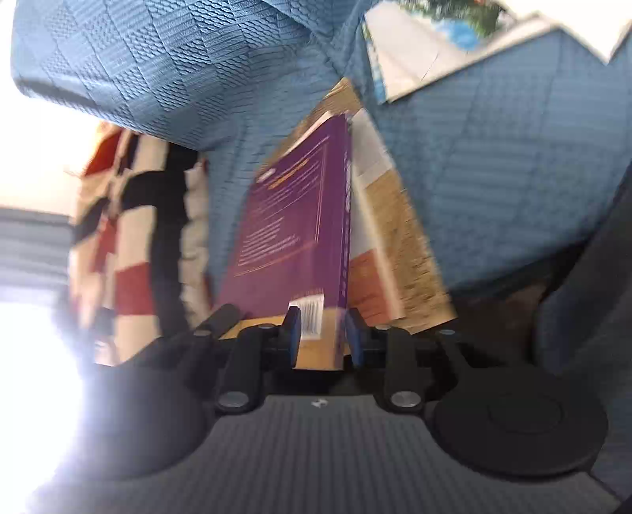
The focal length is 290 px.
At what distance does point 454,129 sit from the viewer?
18.6 centimetres

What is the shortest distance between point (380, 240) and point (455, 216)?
0.195ft

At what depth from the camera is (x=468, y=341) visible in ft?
0.265

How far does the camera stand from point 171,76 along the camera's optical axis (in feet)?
1.168

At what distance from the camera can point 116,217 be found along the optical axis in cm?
45.9

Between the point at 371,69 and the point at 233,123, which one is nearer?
the point at 371,69

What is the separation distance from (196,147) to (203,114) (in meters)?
0.083

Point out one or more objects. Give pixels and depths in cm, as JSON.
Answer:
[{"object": "landscape cover", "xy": [442, 48], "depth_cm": 18.6}, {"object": "tan book", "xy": [391, 237], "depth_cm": 21.1}]

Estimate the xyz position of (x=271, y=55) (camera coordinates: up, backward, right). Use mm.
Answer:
(265, -339, -69)

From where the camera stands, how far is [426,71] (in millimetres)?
201

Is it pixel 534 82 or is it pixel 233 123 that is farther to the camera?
pixel 233 123

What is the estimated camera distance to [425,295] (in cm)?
18.8

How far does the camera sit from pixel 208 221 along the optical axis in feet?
1.670

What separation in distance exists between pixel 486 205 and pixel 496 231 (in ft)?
0.061

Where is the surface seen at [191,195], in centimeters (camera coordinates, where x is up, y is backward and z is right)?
(9.9, -51.0, -24.4)

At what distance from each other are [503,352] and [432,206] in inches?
5.72

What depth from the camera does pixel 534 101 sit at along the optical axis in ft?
0.460

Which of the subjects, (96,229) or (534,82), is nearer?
(534,82)
